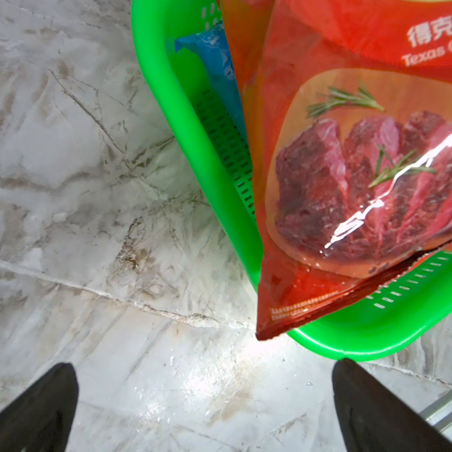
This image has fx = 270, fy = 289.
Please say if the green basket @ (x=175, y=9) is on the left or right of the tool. left
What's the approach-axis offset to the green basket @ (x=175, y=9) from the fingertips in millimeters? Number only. 144
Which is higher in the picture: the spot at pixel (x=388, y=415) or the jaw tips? the jaw tips
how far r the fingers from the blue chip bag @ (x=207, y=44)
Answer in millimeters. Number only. 175
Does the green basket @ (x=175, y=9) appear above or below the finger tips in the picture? above
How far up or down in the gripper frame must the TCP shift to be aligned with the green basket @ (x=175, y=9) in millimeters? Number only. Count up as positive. 122
